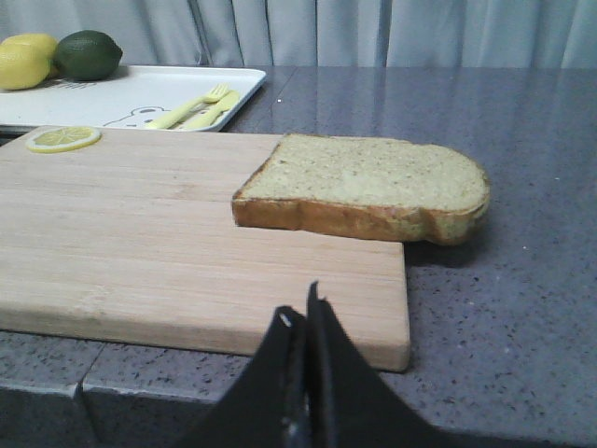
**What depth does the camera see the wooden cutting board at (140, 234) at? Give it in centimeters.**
26.1 cm.

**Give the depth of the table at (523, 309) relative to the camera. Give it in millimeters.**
225 mm.

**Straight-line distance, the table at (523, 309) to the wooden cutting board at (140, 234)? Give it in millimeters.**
205 mm.

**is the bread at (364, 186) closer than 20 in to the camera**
Yes.

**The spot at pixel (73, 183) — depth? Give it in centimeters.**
32.2 cm.

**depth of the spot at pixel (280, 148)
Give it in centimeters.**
33.8 cm.

